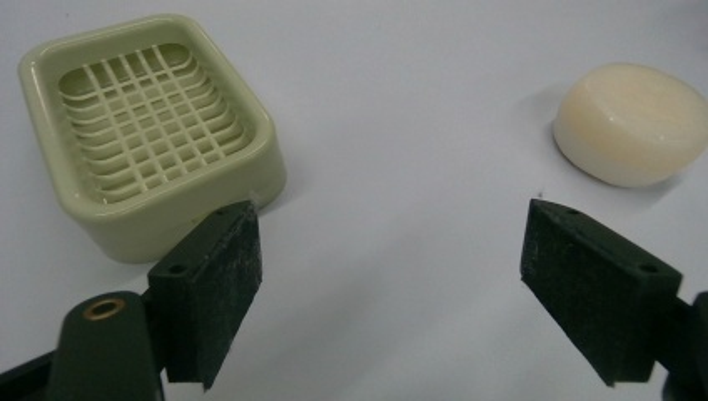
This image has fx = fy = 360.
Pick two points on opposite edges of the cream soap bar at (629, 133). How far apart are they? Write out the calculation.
Physical span ≈ 6.5 cm
Endpoints: (605, 181), (660, 72)
Span in the image = √((660 − 605)² + (181 − 72)²) = 122 px
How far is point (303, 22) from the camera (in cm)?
25.6
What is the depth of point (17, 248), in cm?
15.1
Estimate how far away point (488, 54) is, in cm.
24.9
